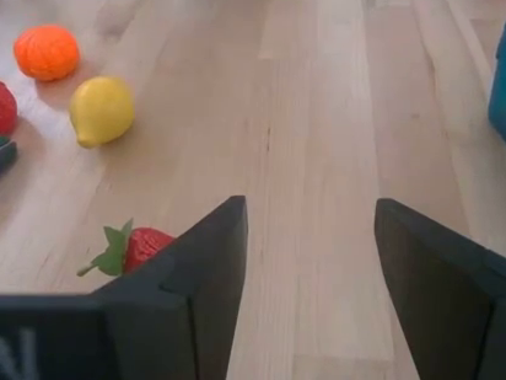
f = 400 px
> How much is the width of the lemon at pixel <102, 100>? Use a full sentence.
To grasp the lemon at pixel <102, 100>, the gripper must open about 4.4 cm.
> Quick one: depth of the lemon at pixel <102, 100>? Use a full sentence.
The photo places the lemon at pixel <102, 100> at a depth of 27.7 cm.
